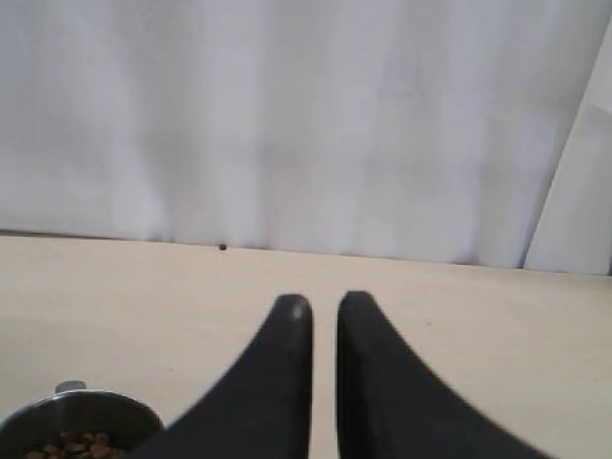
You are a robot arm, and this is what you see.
Between the white curtain at pixel [280, 71] and the surface at [220, 422], the nearer to the camera turns out to be the surface at [220, 422].
From the viewpoint of this photo, the surface at [265, 359] is 9.1cm away.
The surface at [95, 151] appears at a camera distance of 67.4cm.
Between the surface at [573, 253] and the surface at [134, 26], the one that lies farther from the camera is the surface at [573, 253].
The surface at [14, 250] appears at a camera distance of 65.5cm.
